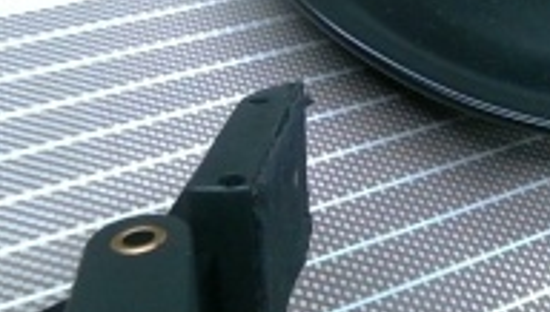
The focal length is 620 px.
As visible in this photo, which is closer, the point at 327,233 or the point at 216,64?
the point at 327,233

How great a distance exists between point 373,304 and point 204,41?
3.51 inches

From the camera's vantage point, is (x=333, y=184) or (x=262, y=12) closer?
(x=333, y=184)

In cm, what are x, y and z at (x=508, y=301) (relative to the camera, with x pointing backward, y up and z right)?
(-13.8, -3.3, 5.3)

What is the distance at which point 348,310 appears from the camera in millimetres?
139

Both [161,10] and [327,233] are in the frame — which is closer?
[327,233]

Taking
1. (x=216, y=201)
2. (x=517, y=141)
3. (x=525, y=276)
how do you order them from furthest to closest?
(x=517, y=141)
(x=525, y=276)
(x=216, y=201)

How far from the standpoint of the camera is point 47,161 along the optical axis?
162mm

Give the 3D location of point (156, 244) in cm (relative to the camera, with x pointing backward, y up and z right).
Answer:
(-7.5, -1.0, -1.3)

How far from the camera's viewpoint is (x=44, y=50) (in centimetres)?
18.1

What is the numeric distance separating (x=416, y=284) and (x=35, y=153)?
97mm

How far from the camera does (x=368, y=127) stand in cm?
16.4

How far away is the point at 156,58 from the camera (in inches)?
7.04

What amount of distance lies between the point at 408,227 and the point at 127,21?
0.331 feet

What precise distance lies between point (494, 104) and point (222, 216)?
80 mm

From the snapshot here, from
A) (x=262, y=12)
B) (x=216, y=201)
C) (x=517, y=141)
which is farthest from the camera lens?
(x=262, y=12)

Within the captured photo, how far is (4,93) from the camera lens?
0.173 meters

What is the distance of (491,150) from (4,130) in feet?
0.407

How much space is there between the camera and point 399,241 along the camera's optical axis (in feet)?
0.481

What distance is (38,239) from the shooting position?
0.495 feet

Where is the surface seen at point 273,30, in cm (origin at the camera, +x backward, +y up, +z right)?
(-18.4, 3.7, 0.0)

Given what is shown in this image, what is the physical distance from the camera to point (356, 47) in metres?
0.144
